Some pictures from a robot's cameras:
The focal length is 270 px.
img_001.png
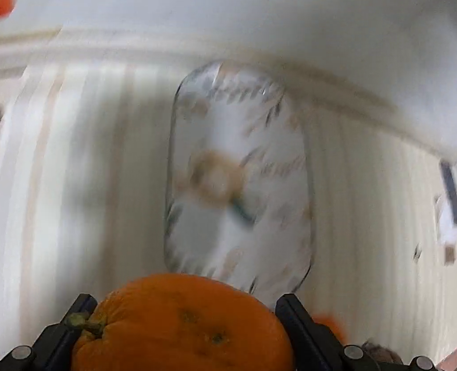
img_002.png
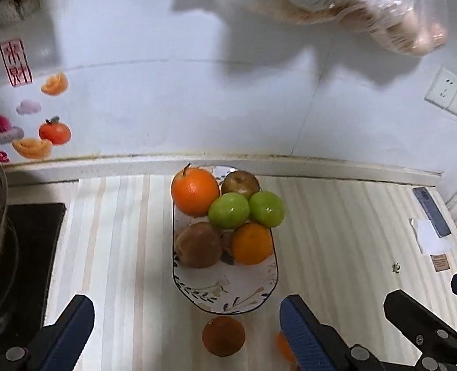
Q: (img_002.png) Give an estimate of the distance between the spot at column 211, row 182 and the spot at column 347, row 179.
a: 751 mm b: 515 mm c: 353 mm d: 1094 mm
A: c
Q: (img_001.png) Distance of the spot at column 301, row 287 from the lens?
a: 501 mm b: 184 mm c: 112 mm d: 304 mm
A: d
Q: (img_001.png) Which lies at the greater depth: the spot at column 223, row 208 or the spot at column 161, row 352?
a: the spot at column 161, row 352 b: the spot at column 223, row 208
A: b
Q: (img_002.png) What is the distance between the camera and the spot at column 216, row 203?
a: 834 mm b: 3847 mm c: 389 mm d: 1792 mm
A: c
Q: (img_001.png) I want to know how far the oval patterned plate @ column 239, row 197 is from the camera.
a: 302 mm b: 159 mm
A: a
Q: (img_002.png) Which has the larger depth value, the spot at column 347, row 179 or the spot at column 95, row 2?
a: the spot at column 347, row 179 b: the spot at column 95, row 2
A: a
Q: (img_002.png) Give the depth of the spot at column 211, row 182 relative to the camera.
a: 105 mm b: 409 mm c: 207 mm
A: b
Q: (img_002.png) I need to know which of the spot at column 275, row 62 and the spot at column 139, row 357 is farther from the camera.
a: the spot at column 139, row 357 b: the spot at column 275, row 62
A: b
